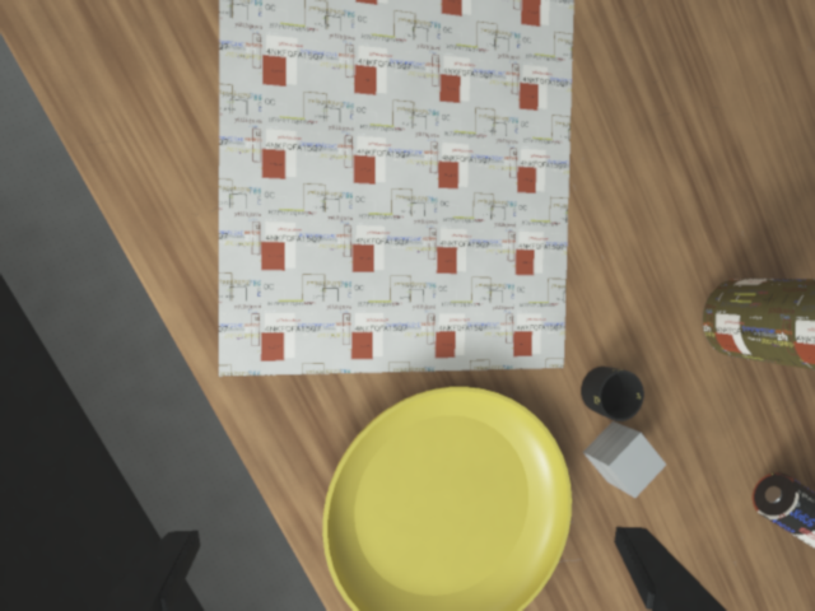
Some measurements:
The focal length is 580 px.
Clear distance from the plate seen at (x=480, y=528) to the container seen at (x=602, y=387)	1.4 in
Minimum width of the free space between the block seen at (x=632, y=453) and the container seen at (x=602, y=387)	0.3 in
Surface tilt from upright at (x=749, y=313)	0°
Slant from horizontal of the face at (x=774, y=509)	89°
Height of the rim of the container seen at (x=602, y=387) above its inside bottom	0.8 in
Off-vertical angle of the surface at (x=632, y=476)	90°
